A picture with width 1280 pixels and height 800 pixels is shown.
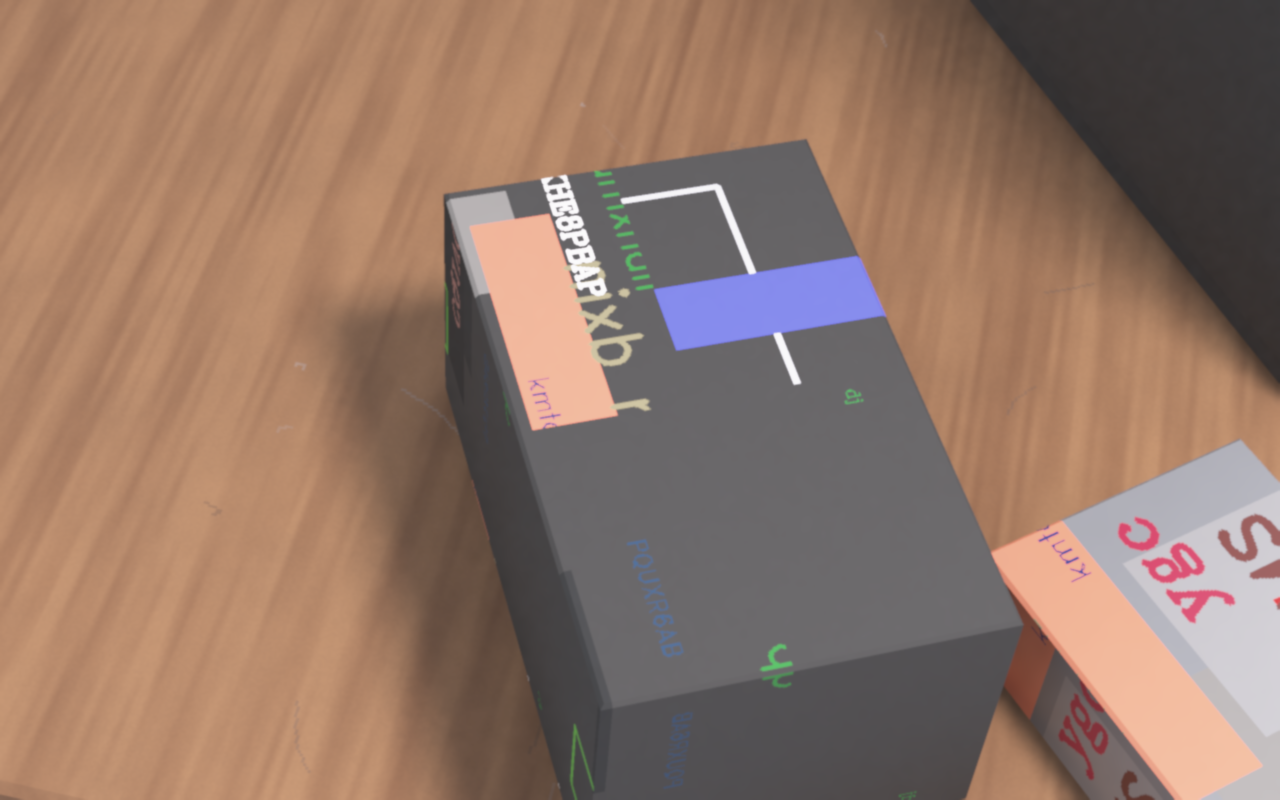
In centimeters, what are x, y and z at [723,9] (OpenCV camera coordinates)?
(2.2, -10.4, 61.7)

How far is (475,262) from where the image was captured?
467 mm

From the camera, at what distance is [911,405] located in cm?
45.0

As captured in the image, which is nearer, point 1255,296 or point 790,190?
point 790,190

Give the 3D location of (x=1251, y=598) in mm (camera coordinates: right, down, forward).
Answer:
(123, 40, 469)

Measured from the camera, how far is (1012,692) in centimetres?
48.3

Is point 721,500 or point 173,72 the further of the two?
point 173,72

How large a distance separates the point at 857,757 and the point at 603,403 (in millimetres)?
83

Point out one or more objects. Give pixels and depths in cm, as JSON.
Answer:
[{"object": "box", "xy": [716, 489], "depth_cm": 43.4}]

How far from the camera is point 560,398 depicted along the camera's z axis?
1.462 ft

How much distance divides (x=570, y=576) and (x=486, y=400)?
63 millimetres

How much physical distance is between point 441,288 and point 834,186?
103 mm

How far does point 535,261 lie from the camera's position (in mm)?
468

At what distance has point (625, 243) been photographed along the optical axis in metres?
0.473

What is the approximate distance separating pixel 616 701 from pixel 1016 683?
4.42 inches

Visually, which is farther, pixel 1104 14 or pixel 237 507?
pixel 1104 14

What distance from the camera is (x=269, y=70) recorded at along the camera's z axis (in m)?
0.592

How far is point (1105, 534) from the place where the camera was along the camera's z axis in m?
0.477
